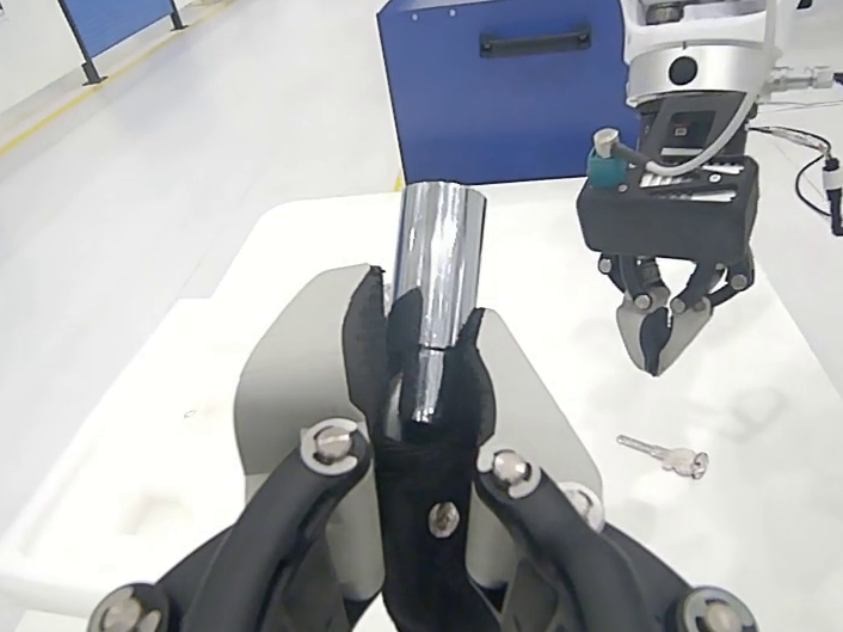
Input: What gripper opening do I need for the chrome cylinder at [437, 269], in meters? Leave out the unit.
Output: 0.018
